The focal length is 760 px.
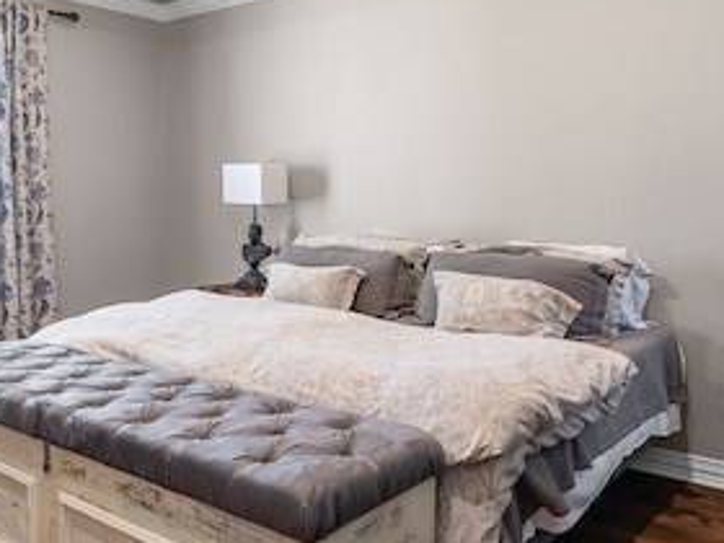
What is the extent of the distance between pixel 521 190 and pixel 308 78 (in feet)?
5.15

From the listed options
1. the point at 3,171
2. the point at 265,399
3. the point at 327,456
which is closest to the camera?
the point at 327,456

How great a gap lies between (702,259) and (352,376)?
76.6 inches

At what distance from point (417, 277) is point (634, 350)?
1150 mm

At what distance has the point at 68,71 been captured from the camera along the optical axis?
4.72 m

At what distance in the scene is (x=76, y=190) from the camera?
15.9 feet

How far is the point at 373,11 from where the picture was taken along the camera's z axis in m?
4.36

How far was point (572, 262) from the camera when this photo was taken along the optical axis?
3.32 m

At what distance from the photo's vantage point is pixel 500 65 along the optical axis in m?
3.94

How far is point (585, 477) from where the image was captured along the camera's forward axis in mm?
2499

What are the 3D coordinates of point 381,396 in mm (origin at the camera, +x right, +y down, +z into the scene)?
(43, 351, 2190)

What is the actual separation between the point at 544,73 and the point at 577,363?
5.93ft

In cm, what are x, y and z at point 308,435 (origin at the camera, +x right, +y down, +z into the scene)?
(-14, 40, 187)

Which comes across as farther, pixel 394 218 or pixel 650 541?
pixel 394 218

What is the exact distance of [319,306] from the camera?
3.66 m

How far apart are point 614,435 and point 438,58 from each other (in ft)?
7.45

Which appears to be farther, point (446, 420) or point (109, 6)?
point (109, 6)

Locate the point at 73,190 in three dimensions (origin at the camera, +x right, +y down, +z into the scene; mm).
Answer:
(-1928, -544, 4816)

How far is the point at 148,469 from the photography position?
1.77m

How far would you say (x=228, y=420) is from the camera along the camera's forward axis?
1.98 metres

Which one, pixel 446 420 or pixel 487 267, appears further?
pixel 487 267

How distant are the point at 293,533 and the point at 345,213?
10.4 feet

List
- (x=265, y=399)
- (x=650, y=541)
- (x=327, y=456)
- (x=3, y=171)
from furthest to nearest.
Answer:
(x=3, y=171) > (x=650, y=541) > (x=265, y=399) > (x=327, y=456)
